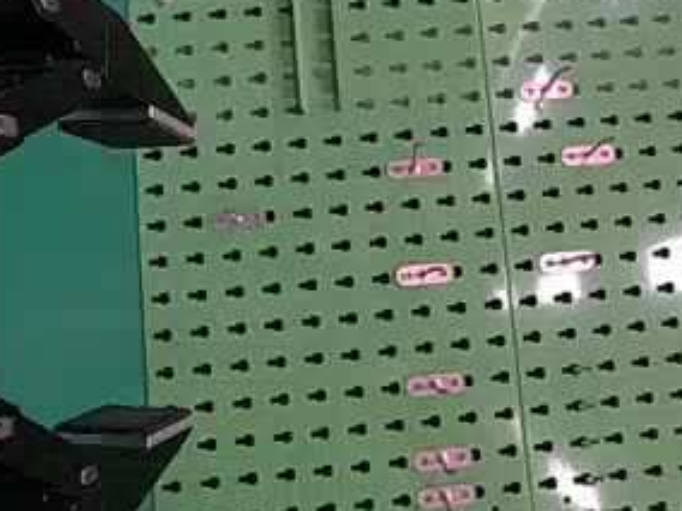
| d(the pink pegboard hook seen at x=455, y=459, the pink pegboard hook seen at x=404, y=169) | 18 inches |
